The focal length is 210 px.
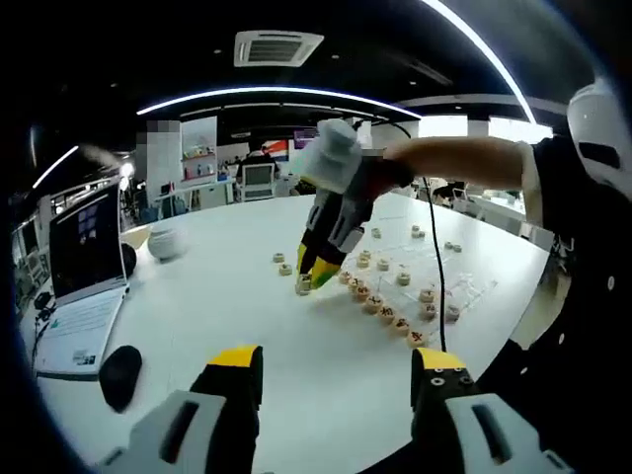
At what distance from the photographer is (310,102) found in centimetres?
420.7

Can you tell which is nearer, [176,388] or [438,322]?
[176,388]

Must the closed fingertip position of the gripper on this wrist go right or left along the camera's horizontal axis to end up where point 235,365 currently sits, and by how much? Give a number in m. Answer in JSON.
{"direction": "left", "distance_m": 0.042}

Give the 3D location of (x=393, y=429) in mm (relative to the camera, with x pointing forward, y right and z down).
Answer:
(138, 58, 163)

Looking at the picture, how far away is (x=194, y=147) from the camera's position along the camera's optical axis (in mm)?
2881

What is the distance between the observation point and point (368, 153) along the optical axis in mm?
213

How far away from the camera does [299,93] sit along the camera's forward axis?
3.662 meters

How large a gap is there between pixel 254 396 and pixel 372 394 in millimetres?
153

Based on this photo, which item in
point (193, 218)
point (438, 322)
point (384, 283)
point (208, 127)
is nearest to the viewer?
point (438, 322)

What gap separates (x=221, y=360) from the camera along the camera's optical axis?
82 millimetres

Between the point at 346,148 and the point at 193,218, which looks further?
the point at 193,218

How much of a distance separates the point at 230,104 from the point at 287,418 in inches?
216.30

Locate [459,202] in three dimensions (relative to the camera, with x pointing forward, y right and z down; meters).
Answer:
(3.981, 2.922, -1.201)

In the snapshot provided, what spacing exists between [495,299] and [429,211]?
2.252 ft

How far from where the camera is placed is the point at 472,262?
1.452 feet

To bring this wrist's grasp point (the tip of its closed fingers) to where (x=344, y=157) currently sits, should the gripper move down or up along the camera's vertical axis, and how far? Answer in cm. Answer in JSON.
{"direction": "up", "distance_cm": 14.6}

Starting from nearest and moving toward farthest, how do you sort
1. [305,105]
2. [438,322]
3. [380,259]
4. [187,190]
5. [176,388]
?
[176,388]
[438,322]
[380,259]
[187,190]
[305,105]

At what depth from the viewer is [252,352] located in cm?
9.4

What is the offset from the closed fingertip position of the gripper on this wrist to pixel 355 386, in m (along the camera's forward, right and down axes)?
(0.064, 0.028, 0.088)

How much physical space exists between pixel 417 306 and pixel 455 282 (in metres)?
0.129

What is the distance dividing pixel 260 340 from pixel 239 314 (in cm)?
6.5

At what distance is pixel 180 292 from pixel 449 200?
16.383 feet

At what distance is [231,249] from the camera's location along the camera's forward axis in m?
0.494

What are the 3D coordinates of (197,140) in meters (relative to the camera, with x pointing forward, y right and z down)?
(2.870, -2.532, -2.169)

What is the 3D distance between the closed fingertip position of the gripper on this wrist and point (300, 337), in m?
0.145

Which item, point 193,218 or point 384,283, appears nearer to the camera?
point 384,283

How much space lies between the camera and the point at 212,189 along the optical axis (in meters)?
2.709
